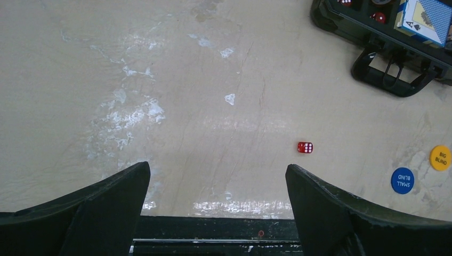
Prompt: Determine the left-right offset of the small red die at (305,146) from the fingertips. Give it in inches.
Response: Roughly 5.0 inches right.

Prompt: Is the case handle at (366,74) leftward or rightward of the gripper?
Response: Going by the photo, right.

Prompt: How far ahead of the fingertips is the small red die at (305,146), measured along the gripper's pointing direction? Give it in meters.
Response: Approx. 0.141 meters.

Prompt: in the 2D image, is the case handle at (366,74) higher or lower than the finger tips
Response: The case handle at (366,74) is higher in the 2D image.

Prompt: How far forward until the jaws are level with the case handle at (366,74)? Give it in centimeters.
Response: Approx. 24.0 centimeters.

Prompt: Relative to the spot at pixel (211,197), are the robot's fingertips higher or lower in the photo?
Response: The robot's fingertips are higher in the photo.

